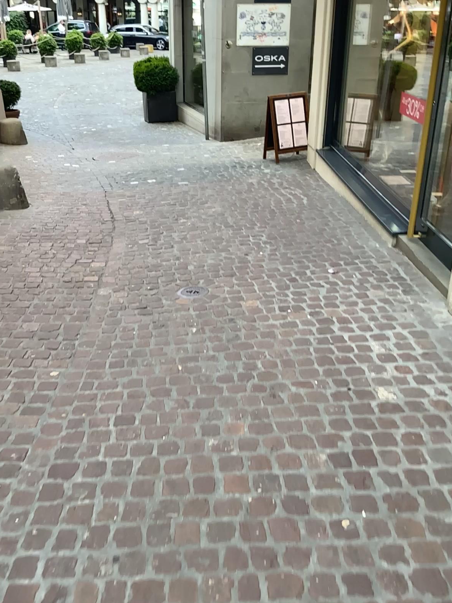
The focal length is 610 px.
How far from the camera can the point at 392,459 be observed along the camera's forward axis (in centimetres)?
233

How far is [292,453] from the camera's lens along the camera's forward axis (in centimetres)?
238

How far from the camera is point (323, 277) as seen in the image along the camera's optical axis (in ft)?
13.5

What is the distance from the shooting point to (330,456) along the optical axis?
7.73 feet

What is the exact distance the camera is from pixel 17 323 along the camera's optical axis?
3.49 meters

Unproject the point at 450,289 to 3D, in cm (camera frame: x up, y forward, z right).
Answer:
(7, 358, 130)

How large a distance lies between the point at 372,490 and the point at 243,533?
50 centimetres

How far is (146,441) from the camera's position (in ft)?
8.09

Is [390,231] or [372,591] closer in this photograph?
[372,591]

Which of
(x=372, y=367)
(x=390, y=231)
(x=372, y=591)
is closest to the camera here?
(x=372, y=591)

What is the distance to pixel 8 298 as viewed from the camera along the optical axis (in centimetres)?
384

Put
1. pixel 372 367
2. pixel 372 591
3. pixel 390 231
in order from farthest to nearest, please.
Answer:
pixel 390 231, pixel 372 367, pixel 372 591

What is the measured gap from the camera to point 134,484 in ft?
7.29

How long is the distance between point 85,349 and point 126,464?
102 cm

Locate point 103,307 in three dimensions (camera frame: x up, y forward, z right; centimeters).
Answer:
(-3, 375, -76)

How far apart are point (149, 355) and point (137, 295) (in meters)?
0.85

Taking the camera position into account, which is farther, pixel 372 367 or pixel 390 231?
pixel 390 231

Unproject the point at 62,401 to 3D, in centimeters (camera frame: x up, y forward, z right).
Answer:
(-45, 274, -73)

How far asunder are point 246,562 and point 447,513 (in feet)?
2.29

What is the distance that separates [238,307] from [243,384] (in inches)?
36.0

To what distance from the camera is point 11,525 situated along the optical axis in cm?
204

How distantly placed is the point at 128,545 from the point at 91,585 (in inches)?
7.0
